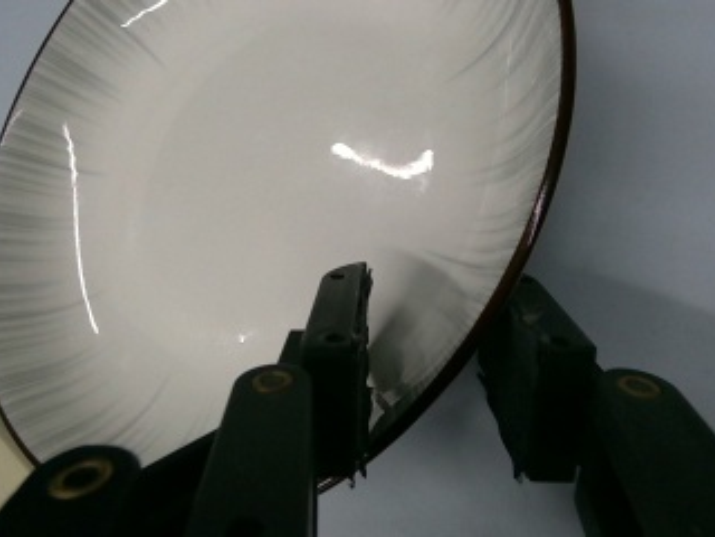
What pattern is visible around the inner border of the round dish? Grey streaks radiate outward towards the rim.
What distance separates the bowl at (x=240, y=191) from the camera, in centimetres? 14.4
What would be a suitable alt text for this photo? A robotic gripper reaches around the edge of a glossy, light-coloured dish.
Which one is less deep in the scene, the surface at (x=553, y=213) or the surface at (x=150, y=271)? surface at (x=553, y=213)
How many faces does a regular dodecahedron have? Twelve faces
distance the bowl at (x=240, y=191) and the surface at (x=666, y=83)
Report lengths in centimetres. 11.2
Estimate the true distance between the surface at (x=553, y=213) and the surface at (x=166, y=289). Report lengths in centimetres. 11.2
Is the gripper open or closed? It is open.
